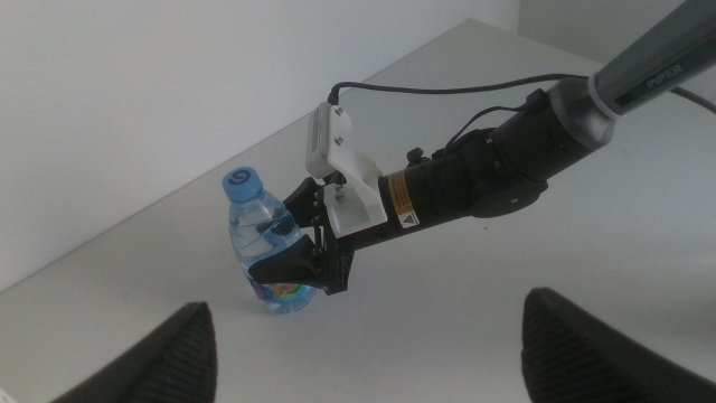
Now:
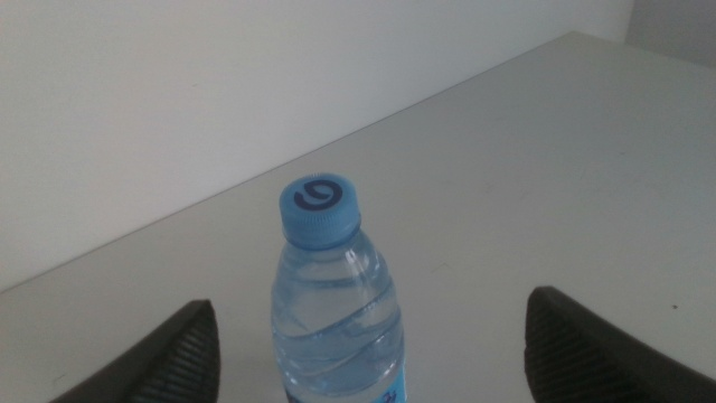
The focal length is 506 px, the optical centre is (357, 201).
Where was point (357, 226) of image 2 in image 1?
[261, 188]
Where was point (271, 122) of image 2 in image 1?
[222, 101]
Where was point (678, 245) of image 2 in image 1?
hidden
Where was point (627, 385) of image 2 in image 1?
on the gripper
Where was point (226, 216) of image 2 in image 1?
[199, 173]
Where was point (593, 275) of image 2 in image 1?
hidden
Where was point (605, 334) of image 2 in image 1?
on the gripper
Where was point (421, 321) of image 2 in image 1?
hidden
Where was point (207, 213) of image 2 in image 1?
[185, 172]
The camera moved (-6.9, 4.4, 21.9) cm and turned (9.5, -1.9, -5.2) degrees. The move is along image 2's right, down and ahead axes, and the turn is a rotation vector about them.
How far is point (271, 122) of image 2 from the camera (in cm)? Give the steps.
Match in image 1: (222, 101)
Lens distortion: small
Corrected for the turn = (222, 101) rotated by (-9.5, 1.9, 5.2) degrees = (248, 176)
Shift in y = 176 - 122 = 54 px
Pixels from centre = 176 - 201 = -25 px
Depth = (focal length * move down - pixels from centre * move ahead) / shift = (506 * 4.4 - (-25) * 21.9) / 54 = (2226.4 - (-547.5)) / 54 = 2773.9 / 54 = 51.4 cm
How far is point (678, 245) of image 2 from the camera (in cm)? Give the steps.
Match in image 1: hidden, so can't triangulate
Depth ~ 38.2 cm
